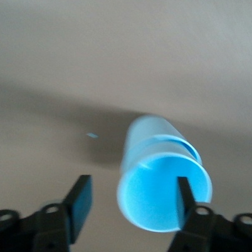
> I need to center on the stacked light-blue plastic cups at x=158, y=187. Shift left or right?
right
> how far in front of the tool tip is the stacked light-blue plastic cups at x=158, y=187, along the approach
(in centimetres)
5.8
